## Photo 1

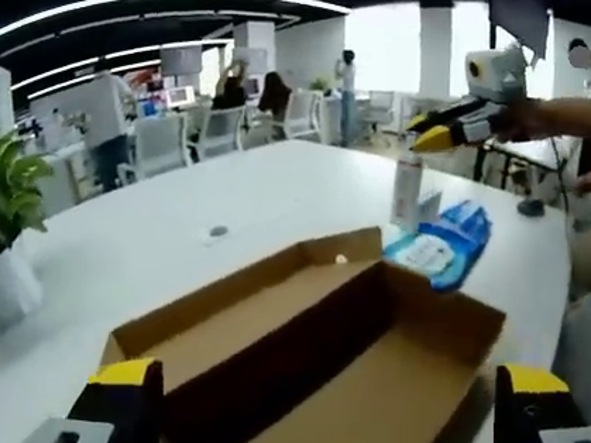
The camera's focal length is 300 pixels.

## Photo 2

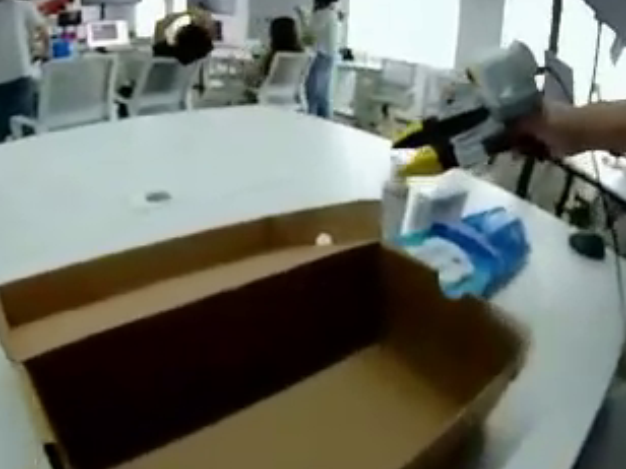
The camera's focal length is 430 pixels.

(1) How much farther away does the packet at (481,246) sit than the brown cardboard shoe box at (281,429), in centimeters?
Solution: 24.1 cm
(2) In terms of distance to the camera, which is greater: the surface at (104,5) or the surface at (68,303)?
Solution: The surface at (104,5)
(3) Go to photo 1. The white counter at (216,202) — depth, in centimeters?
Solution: 73.8 cm
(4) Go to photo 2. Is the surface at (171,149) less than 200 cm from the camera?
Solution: Yes
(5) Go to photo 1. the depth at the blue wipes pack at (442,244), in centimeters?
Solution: 43.7 cm
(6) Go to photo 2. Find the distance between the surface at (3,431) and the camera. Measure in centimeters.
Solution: 22.1 cm
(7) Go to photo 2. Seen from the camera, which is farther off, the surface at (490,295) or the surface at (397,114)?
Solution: The surface at (397,114)
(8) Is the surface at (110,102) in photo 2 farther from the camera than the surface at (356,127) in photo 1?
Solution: No
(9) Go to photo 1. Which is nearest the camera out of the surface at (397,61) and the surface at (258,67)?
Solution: The surface at (258,67)
